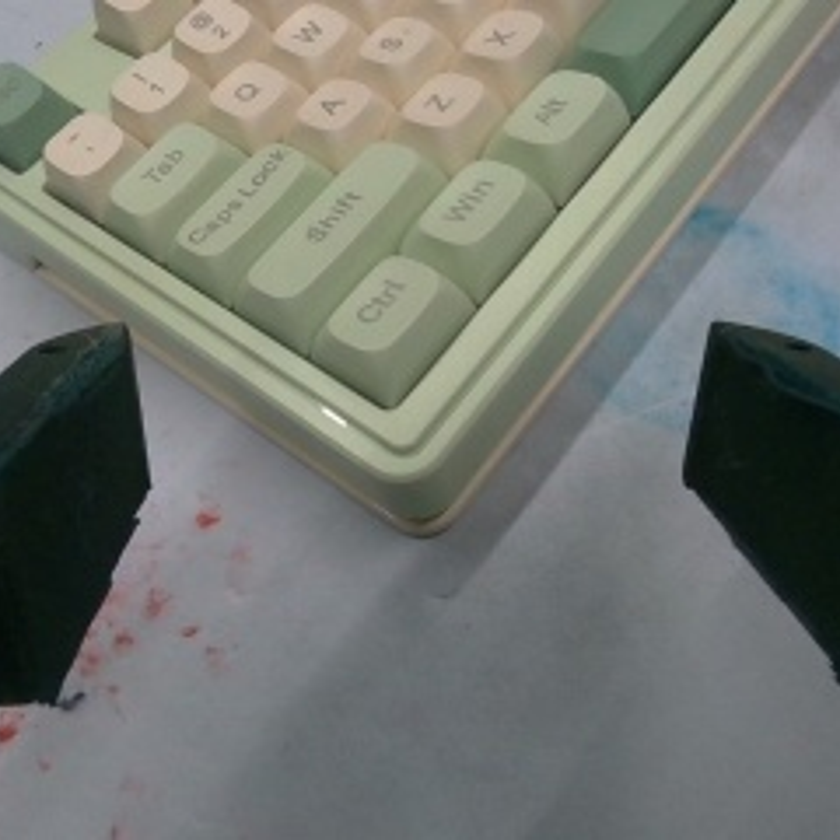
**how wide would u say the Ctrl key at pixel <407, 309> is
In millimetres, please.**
Something like 22 millimetres.

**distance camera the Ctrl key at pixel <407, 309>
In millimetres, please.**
Somewhere near 118 millimetres.

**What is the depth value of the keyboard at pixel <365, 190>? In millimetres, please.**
The keyboard at pixel <365, 190> sits about 131 millimetres away.

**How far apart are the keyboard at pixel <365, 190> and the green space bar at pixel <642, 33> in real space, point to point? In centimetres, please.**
About 5.8 centimetres, straight-line.

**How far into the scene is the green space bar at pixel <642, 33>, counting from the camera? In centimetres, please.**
It's 13.5 centimetres away.

